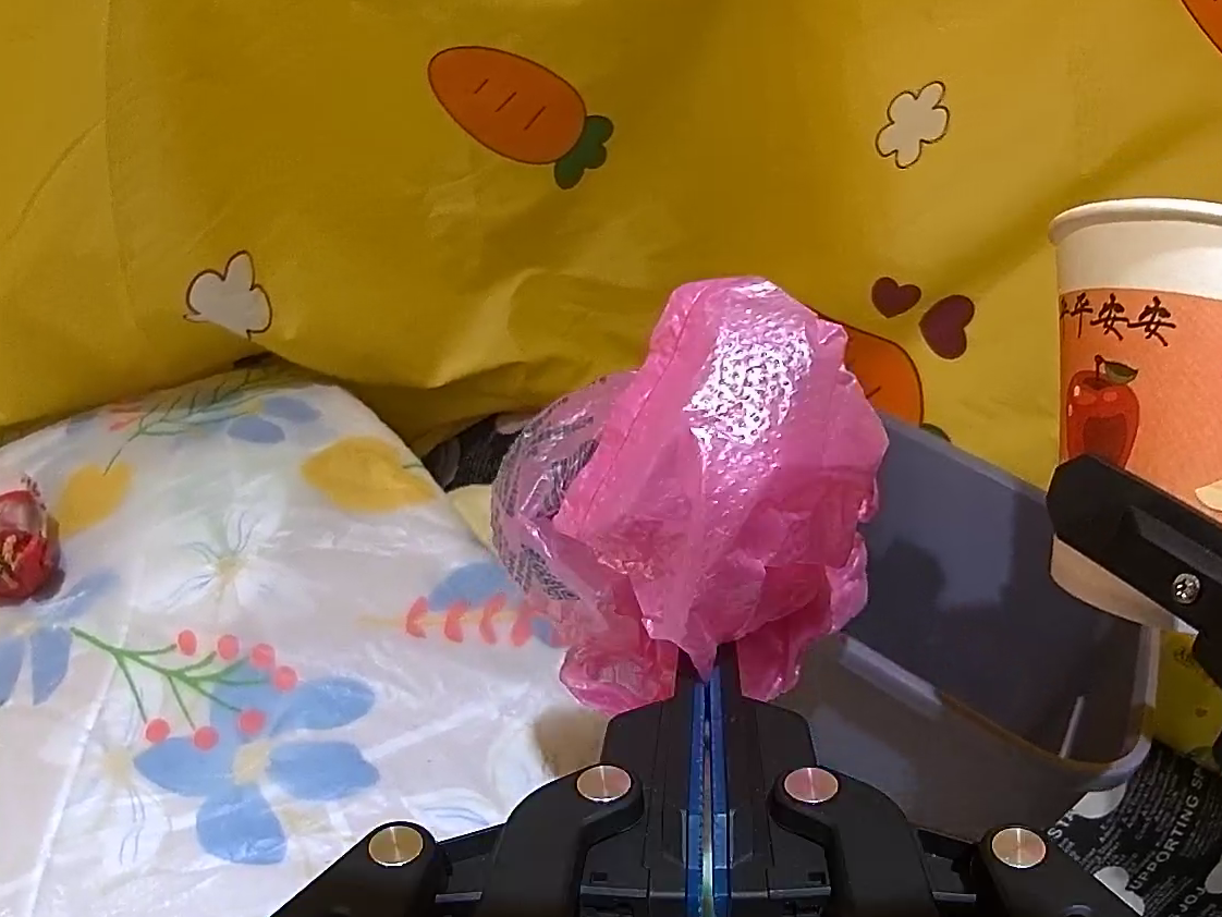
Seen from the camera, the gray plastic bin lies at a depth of 39.4 cm.
